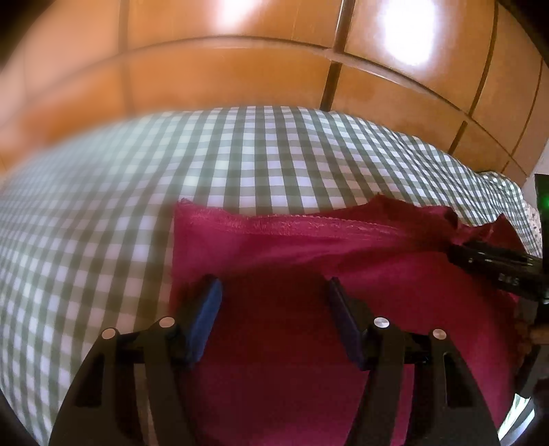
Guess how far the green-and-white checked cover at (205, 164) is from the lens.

221 mm

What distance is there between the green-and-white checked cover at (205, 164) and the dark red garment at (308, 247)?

158 mm

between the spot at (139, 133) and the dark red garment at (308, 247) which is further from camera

The spot at (139, 133)

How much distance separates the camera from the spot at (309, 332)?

104 mm

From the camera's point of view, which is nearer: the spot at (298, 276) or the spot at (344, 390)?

The spot at (344, 390)

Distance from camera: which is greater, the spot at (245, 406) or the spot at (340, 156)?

The spot at (340, 156)

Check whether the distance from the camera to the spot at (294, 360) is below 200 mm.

Yes

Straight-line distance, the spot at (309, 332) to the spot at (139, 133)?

345 mm

